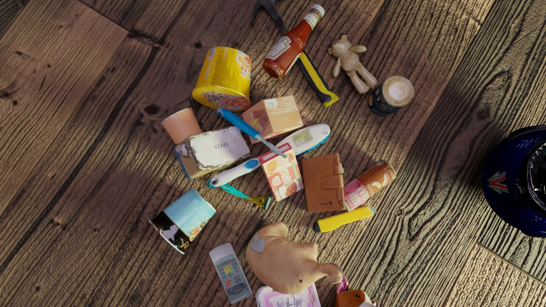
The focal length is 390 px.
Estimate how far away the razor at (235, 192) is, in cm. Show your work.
Opposite edges: (222, 185), (268, 206)
True span across the line of sight ≈ 12.1 cm
Span in the image = √((268 - 222)² + (206 - 185)²) = 51 px
Distance = focal length · true span / span in the image = 390 · 12.1 / 51 = 92.5 cm
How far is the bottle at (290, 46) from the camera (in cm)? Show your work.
Opposite edges: (319, 4), (268, 75)
True span across the line of sight ≈ 20.6 cm
Span in the image = √((319 - 268)² + (75 - 4)²) = 87 px
Distance = focal length · true span / span in the image = 390 · 20.6 / 87 = 92.3 cm
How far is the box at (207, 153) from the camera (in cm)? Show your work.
Opposite edges: (180, 164), (245, 140)
True span across the line of sight ≈ 15.5 cm
Span in the image = √((245 - 180)² + (164 - 140)²) = 69 px
Distance = focal length · true span / span in the image = 390 · 15.5 / 69 = 87.6 cm
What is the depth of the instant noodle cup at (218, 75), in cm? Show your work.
Opposite edges: (221, 46), (221, 107)
True span across the line of sight ≈ 14.2 cm
Span in the image = 107 - 46 = 61 px
Distance = focal length · true span / span in the image = 390 · 14.2 / 61 = 90.8 cm
